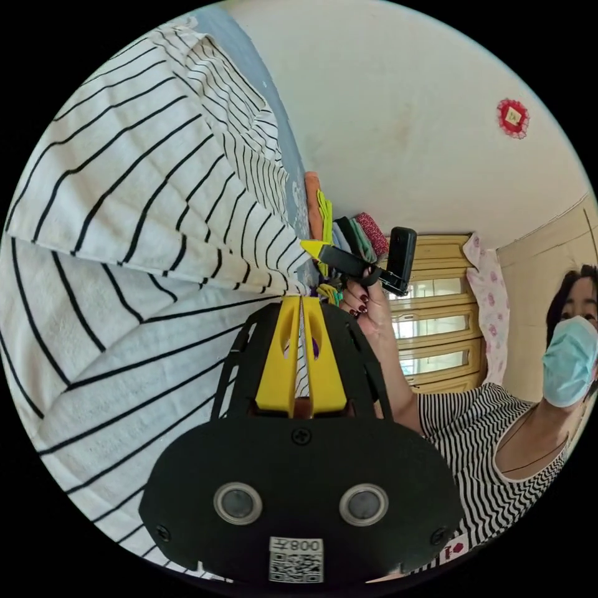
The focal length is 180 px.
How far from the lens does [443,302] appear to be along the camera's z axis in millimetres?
1690

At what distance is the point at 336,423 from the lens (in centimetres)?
5.0

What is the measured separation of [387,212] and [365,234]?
381mm

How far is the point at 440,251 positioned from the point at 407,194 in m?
1.034

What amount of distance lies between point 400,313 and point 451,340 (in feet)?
2.585

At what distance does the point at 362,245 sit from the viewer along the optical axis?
4.466ft

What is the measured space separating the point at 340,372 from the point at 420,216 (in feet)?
6.734

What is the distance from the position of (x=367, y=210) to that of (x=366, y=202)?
0.132m

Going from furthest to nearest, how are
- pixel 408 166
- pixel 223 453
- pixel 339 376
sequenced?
pixel 408 166, pixel 339 376, pixel 223 453

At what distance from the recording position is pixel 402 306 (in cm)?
183.0

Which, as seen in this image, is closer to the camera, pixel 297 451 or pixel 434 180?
pixel 297 451

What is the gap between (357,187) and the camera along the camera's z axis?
3.617 ft

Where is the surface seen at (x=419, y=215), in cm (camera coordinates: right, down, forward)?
(121.4, -91.3, 140.3)

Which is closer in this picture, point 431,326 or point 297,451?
point 297,451

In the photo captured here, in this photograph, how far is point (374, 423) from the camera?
1.92 inches

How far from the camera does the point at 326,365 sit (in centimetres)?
7.6

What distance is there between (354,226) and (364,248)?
219mm

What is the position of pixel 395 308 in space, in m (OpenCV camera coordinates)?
(1.102, 0.047, 1.852)

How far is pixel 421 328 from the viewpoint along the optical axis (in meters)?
1.758

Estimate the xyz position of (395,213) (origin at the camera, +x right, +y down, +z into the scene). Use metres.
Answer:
(0.926, -0.888, 1.418)

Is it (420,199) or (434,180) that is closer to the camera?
(434,180)

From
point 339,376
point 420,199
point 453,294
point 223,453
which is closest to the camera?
point 223,453

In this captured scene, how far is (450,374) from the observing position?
1552 millimetres
